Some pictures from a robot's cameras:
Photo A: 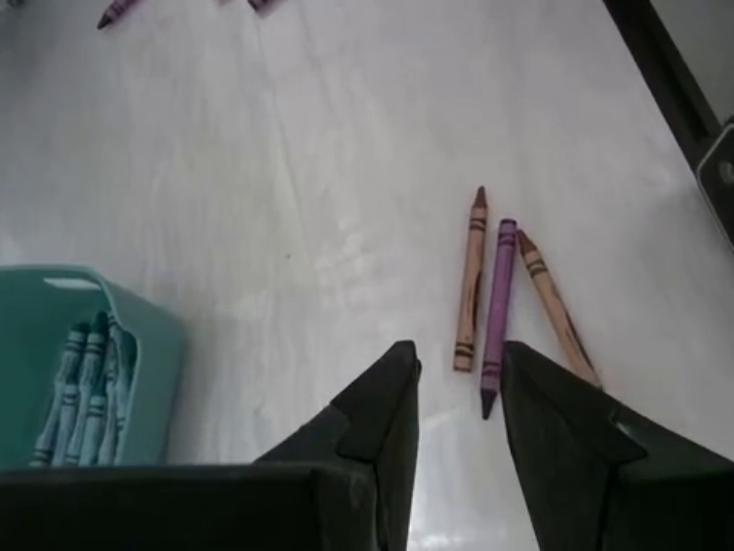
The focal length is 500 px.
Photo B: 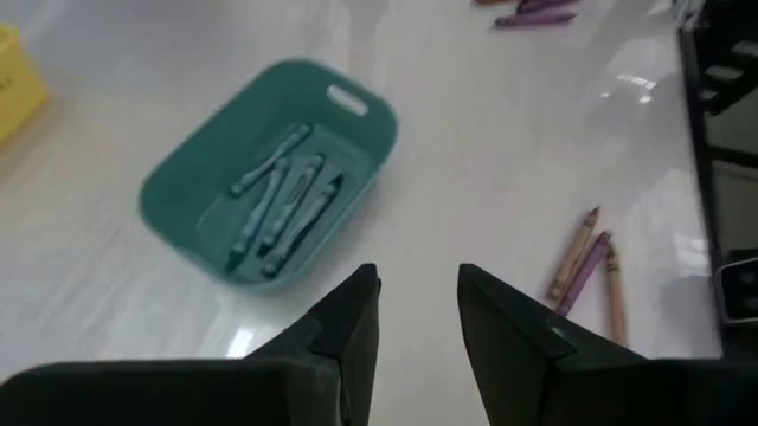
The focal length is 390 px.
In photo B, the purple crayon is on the right.
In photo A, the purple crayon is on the right.
